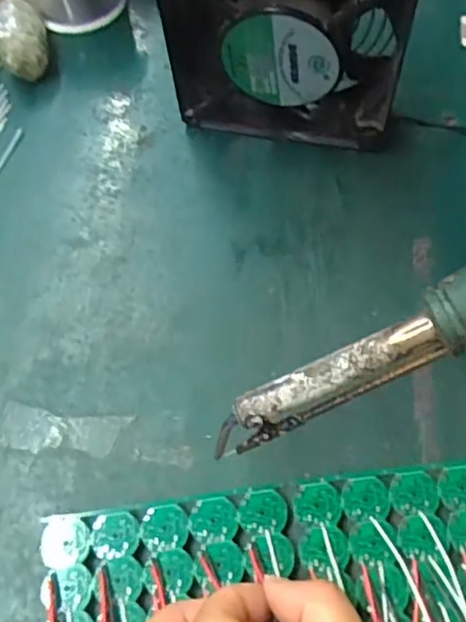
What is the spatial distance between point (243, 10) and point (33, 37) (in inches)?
6.00

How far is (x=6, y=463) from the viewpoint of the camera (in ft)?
0.978

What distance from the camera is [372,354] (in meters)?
0.231

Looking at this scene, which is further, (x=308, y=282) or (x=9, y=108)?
(x=9, y=108)

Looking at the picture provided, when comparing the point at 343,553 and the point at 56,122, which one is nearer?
the point at 343,553

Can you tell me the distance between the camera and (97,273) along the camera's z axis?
0.339 metres

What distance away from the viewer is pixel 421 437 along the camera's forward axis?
294 millimetres

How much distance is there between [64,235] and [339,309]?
157mm

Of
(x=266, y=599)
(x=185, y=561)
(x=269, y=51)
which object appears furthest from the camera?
(x=269, y=51)

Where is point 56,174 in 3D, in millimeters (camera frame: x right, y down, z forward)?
(-103, -80, 365)

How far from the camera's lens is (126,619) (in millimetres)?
263

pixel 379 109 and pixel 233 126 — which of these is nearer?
pixel 379 109

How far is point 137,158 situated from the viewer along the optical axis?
36.9cm

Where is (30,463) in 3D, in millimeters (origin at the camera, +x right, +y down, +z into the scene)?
(-95, 72, 299)

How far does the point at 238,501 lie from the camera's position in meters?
0.282

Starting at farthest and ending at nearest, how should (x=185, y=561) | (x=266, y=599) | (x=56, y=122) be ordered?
(x=56, y=122), (x=185, y=561), (x=266, y=599)

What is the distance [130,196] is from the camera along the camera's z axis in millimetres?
358

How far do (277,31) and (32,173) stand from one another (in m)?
0.164

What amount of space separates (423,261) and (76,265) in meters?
0.187

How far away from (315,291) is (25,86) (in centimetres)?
22.9

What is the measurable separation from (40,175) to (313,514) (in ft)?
0.790

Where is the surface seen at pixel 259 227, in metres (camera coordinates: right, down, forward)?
(0.015, -0.046, 0.345)

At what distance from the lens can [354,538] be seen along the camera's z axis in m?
0.272
